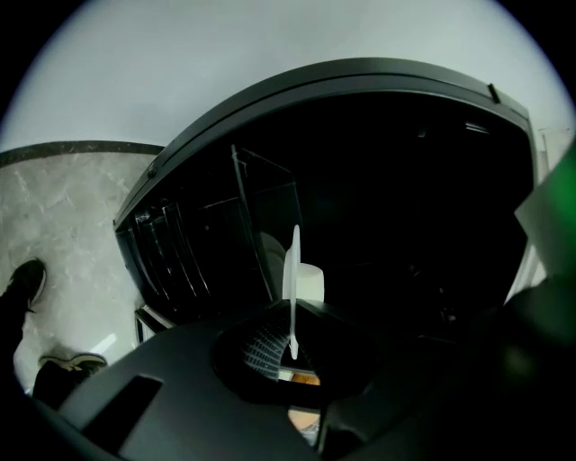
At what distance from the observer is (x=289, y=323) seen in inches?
3.80
